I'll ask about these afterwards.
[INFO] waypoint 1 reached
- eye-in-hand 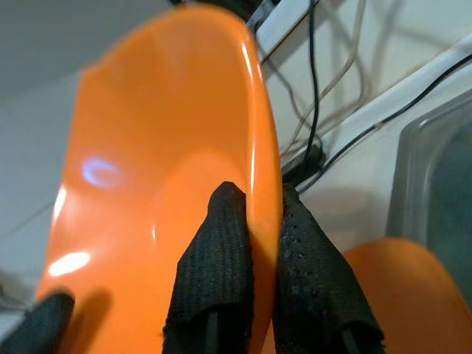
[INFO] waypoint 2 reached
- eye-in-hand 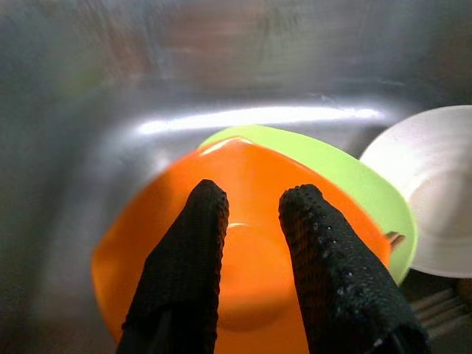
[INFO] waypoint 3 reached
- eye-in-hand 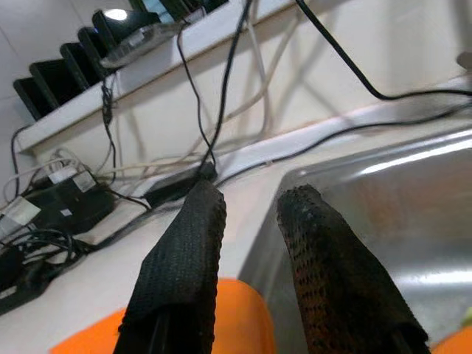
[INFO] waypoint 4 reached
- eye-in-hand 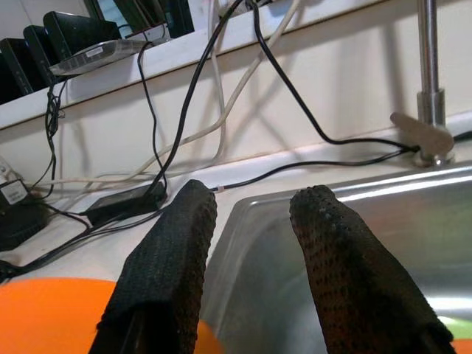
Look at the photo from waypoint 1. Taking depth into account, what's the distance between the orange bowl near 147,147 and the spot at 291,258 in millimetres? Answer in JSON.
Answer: {"value_mm": 158}
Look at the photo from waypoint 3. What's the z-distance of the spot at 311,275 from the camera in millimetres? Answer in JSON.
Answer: {"value_mm": 74}
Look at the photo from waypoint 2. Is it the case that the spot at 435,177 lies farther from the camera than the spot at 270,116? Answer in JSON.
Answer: {"value": false}
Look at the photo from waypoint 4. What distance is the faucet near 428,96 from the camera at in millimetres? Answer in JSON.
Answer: {"value_mm": 325}
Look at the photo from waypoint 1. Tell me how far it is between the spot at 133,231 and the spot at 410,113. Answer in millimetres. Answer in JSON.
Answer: {"value_mm": 377}
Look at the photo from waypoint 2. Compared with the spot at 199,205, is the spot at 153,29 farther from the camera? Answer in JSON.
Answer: {"value": true}
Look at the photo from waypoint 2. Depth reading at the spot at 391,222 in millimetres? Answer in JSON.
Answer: {"value_mm": 257}
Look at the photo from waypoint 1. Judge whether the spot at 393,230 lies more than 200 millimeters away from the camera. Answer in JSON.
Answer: {"value": true}
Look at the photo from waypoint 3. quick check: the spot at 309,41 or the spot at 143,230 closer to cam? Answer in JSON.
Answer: {"value": "spot at 309,41"}
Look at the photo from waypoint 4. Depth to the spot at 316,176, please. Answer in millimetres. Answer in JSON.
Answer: {"value_mm": 421}
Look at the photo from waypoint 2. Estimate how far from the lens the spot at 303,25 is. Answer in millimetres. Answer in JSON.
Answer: {"value_mm": 303}
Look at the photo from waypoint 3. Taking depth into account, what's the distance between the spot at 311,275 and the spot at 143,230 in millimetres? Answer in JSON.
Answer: {"value_mm": 422}
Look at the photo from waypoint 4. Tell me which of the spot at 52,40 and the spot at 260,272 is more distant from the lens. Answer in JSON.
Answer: {"value": "spot at 52,40"}
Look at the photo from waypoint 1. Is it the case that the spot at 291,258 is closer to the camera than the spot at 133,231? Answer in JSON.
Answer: {"value": true}
